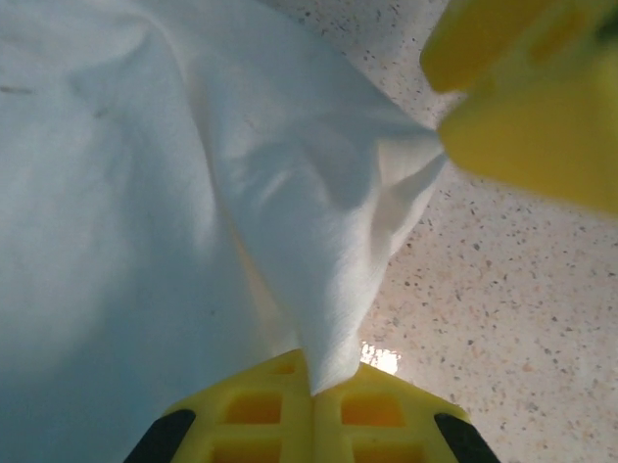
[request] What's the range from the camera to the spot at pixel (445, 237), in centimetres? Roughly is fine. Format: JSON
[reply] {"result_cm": 18}
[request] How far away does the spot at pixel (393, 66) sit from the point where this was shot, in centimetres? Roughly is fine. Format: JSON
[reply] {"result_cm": 20}
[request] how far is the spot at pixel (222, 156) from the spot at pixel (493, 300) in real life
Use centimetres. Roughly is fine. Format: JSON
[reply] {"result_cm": 14}
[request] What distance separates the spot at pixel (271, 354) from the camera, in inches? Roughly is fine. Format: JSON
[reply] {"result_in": 5}
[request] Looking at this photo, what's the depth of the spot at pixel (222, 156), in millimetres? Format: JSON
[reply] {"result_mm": 146}
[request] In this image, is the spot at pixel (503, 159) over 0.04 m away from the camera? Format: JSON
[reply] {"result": true}
